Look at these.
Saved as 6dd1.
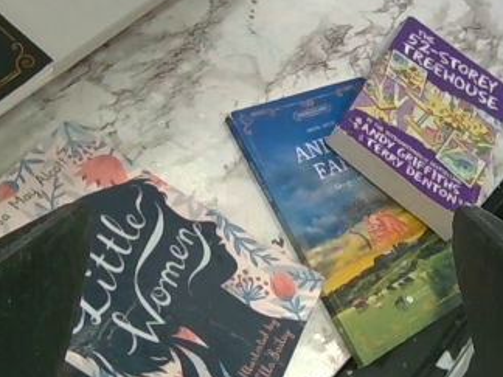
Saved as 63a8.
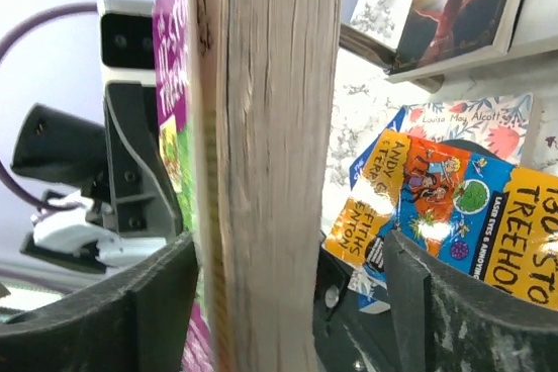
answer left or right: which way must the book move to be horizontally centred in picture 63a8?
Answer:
left
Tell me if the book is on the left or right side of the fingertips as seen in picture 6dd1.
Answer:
right
